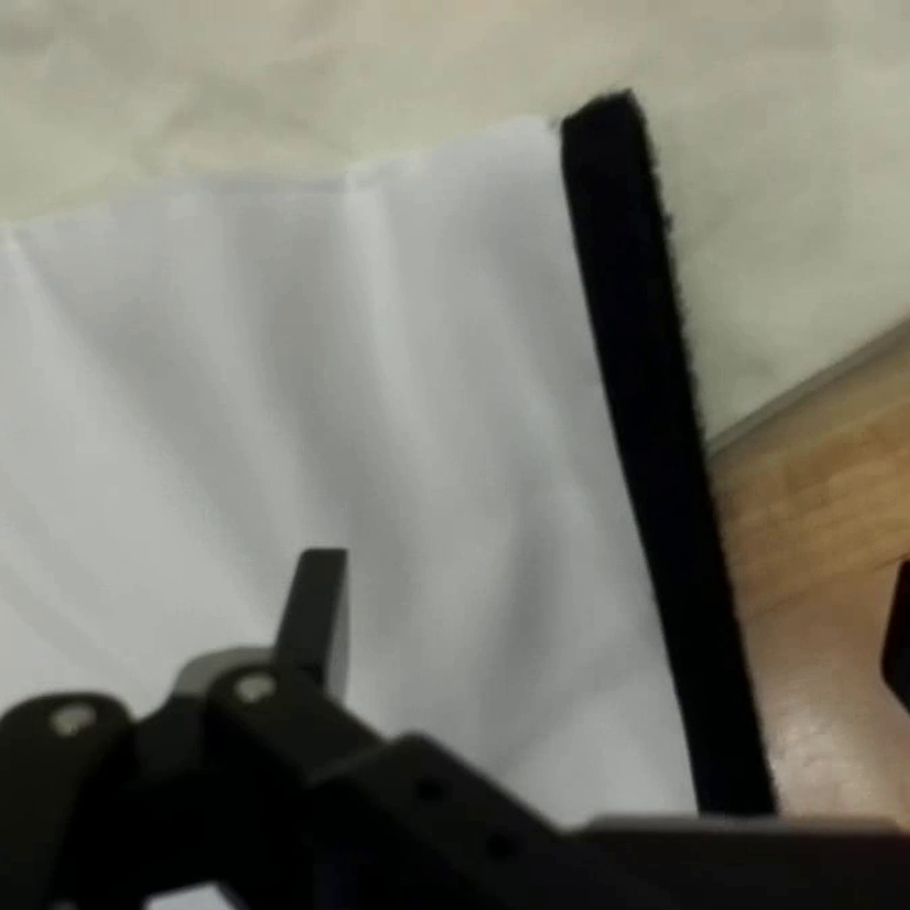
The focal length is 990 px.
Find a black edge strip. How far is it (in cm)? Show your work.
Location: (660, 444)
Opposite edges: (621, 467), (704, 451)
Span in the image = sqrt((704 - 621)^2 + (467 - 451)^2) = 85 px
True span: about 1.5 cm
Depth = focal length * true span / span in the image = 990 * 1.5 / 85 = 17.5 cm
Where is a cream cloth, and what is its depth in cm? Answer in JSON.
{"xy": [862, 176], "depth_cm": 17.3}
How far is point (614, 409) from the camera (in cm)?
18.0
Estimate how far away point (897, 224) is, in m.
0.17
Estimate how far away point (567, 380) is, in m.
0.19
